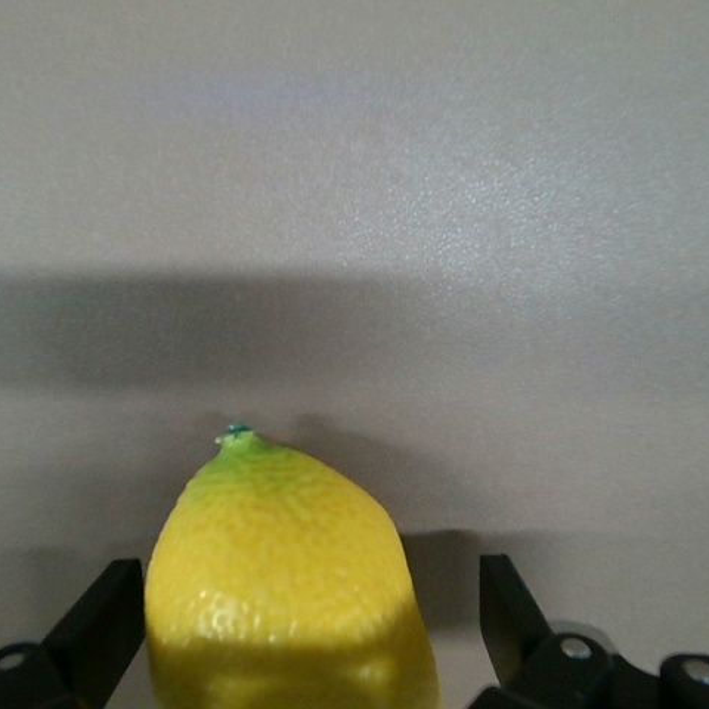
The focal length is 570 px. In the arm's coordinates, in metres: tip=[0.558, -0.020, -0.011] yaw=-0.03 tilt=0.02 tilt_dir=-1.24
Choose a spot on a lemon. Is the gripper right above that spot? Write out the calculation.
Lemon: pixel (279, 594)
Where the gripper would land: (312, 564)
Error right in the picture ~ -0.003 m
Error up in the picture ~ 0.023 m, ignoring height (the point only appears below the landing spot because of the viewpoint)
Picture right, in the arm's axes = (cos(yaw), sin(yaw)) = (cos(-0.03), sin(-0.03)) = (1.000, -0.030)
Picture up, in the arm's axes = (-sin(yaw), cos(yaw)) = (0.030, 1.000)
Move = error right * picture right + error up * picture up = -0.003 * (1.000, -0.030) + 0.023 * (0.030, 1.000) = (-0.002, 0.023) m
Target = tip + move = (0.558, -0.020) + (-0.002, 0.023) = (0.556, 0.003) m
Distance to move = sqrt((-0.002)**2 + 0.023**2) = 0.023 m
Lined up (within 0.02 m)? 0.023 >= 0.02, so no
